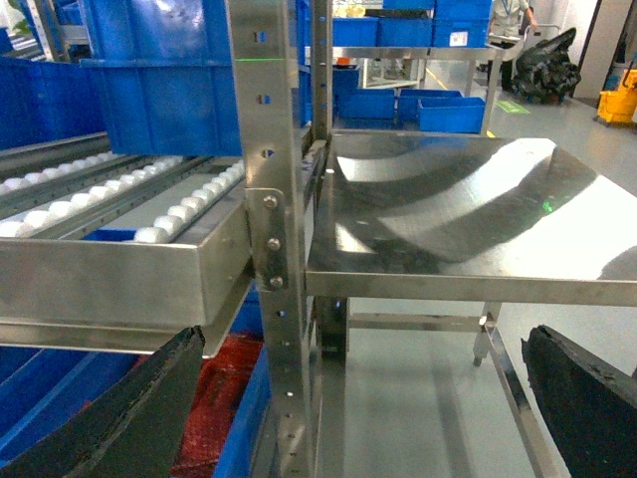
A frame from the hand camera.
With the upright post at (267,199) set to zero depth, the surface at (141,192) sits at 22.6 cm.
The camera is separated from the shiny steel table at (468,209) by 66.3 cm.
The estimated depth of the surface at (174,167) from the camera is 74.4 cm.
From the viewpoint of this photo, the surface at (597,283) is 48.3 cm away.
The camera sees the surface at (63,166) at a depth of 68.1 cm.
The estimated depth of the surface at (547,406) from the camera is 9.1 cm.
